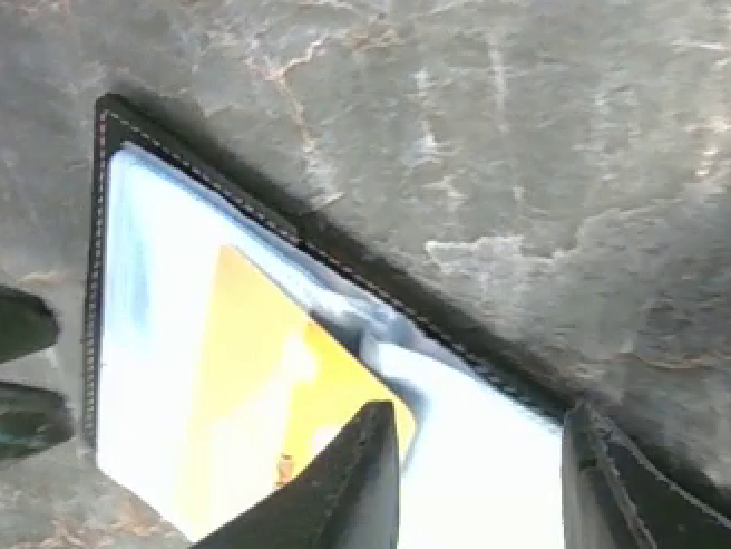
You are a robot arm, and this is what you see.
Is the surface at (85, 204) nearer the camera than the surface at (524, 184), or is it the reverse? The surface at (524, 184)
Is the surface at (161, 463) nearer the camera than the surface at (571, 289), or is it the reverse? The surface at (571, 289)
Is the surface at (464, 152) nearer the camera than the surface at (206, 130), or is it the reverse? The surface at (464, 152)
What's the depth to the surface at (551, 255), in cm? About 15.2 cm
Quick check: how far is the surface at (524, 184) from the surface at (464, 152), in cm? About 1.2 cm
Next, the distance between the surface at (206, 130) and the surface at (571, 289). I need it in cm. About 8.4 cm
